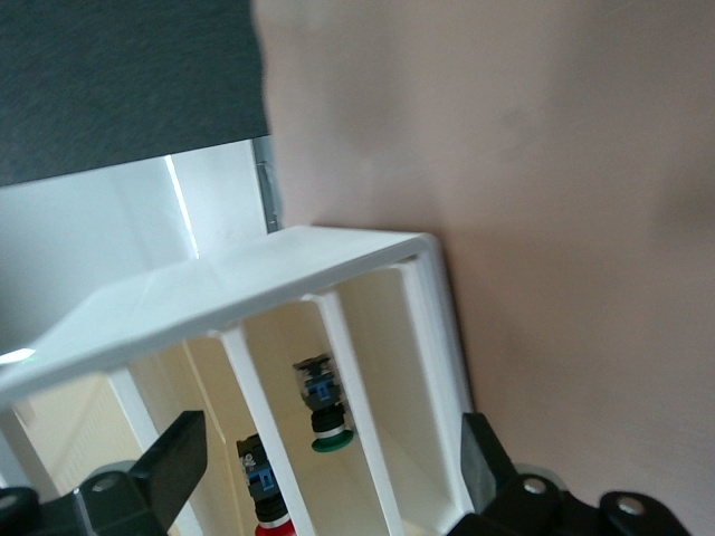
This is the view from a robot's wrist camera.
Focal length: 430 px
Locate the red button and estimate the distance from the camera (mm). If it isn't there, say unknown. (x=266, y=497), 343 mm
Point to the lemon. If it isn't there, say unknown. unknown
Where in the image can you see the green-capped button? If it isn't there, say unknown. (x=322, y=413)
